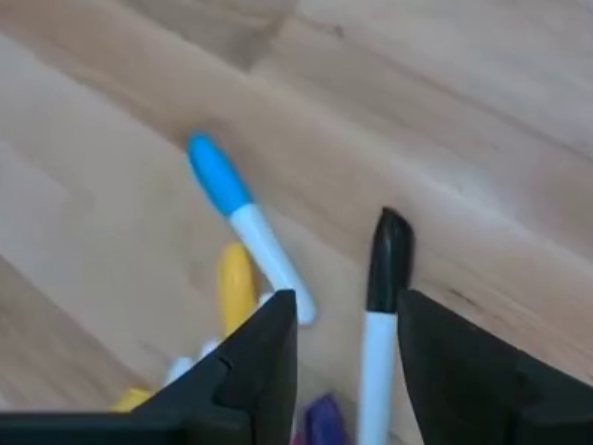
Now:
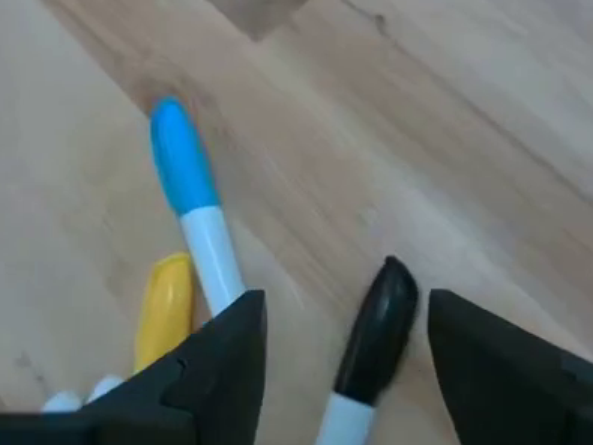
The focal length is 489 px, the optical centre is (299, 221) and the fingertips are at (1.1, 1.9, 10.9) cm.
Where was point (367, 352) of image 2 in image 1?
[383, 278]
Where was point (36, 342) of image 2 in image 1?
[150, 330]
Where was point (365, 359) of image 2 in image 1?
[383, 283]
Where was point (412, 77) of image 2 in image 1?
[376, 70]
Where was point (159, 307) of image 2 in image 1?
[231, 285]
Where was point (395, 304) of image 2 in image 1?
[396, 241]
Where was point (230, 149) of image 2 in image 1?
[251, 159]
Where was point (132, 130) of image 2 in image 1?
[176, 164]
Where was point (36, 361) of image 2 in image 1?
[154, 344]
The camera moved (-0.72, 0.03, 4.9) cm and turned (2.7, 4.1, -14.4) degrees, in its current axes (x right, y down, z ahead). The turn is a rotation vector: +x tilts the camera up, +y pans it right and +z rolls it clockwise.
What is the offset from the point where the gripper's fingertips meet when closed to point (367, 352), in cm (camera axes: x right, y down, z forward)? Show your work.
In image 1: (383, 278)
Lens distortion: small
Corrected for the turn = (383, 278) rotated by (-2.7, -4.1, 14.4) degrees = (329, 315)
Shift in x = 329 − 367 = -38 px
Pixels from centre = 329 − 299 = 30 px
Depth = (focal length × move right − pixels from centre × move ahead) / shift = (489 × (-0.72) − 30 × 4.9) / (-38) = (-352.08 − 147) / (-38) = -499.08 / (-38) = 13.1 cm
Right of the camera = (x − centre x) × depth / focal length = (367 − 299) × 13.1 / 489 = 1.8 cm
Down from the camera = (y − centre y) × depth / focal length = (352 − 221) × 13.1 / 489 = 3.5 cm
From the fingertips = (right, down, depth) − fingertips = (1.8, 3.5, 13.1) − (1.1, 1.9, 10.9) = (0.7, 1.6, 2.2) cm
Between the fingers? no
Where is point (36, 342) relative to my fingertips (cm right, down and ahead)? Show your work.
In image 1: (150, 330)
Lens distortion: small
Corrected for the turn = (150, 330) rotated by (-2.7, -4.1, 14.4) degrees = (83, 311)
Shift in x = 83 − 36 = 47 px
Pixels from centre = 83 − 299 = -216 px
Depth = (focal length × move right − pixels from centre × move ahead) / shift = (489 × (-0.72) − (-216) × 4.9) / 47 = (-352.08 − (-1058.4)) / 47 = 706.32 / 47 = 15.0 cm
Right of the camera = (x − centre x) × depth / focal length = (36 − 299) × 15.0 / 489 = -8.1 cm
Down from the camera = (y − centre y) × depth / focal length = (342 − 221) × 15.0 / 489 = 3.7 cm
From the fingertips = (right, down, depth) − fingertips = (-8.1, 3.7, 15.0) − (1.1, 1.9, 10.9) = (-9.2, 1.8, 4.1) cm
Between the fingers? no
